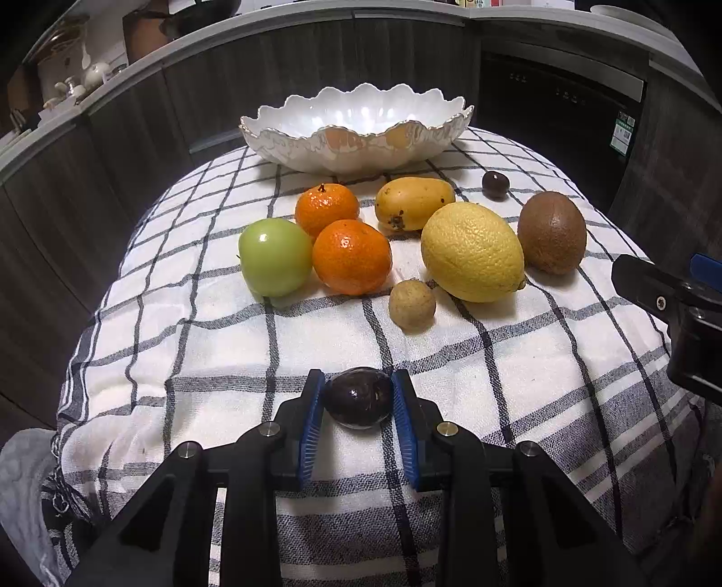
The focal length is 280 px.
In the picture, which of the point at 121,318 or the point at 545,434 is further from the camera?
the point at 121,318

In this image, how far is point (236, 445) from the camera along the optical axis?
66 millimetres

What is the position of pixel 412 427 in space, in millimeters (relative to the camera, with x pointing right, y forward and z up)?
(16, 77, -36)

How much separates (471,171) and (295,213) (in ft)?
0.69

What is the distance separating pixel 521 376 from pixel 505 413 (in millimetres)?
24

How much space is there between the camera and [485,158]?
0.30 meters

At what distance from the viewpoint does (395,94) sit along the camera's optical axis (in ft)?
1.14

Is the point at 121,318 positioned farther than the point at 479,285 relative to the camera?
Yes

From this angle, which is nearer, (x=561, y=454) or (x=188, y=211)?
(x=561, y=454)

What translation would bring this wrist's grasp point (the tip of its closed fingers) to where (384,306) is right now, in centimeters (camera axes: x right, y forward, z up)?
(1.6, 2.7, 3.5)

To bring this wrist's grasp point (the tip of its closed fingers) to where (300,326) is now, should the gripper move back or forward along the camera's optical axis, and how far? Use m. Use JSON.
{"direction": "forward", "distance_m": 0.025}

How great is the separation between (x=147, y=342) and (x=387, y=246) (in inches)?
6.97

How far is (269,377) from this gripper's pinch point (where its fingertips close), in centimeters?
4.6

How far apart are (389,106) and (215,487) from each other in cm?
48.7

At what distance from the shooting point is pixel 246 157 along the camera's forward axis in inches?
13.96

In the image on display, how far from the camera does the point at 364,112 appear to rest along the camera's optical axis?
0.37 meters

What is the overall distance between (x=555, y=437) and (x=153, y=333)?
257 mm

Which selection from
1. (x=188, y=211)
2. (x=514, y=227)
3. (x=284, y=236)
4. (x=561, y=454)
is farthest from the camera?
(x=188, y=211)

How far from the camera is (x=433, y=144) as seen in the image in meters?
0.23

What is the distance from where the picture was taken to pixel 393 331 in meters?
0.15

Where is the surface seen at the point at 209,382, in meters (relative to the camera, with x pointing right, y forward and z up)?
(-0.082, 0.133, -0.041)

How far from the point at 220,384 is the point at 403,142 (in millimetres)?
229

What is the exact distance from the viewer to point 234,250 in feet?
0.68

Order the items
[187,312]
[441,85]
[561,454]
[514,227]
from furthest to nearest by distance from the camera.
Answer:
1. [441,85]
2. [514,227]
3. [187,312]
4. [561,454]

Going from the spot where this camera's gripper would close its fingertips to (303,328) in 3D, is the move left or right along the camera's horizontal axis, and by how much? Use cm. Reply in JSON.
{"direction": "left", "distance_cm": 3.1}

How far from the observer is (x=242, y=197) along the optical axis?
267 mm

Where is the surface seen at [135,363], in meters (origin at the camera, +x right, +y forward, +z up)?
(-0.154, 0.144, -0.039)
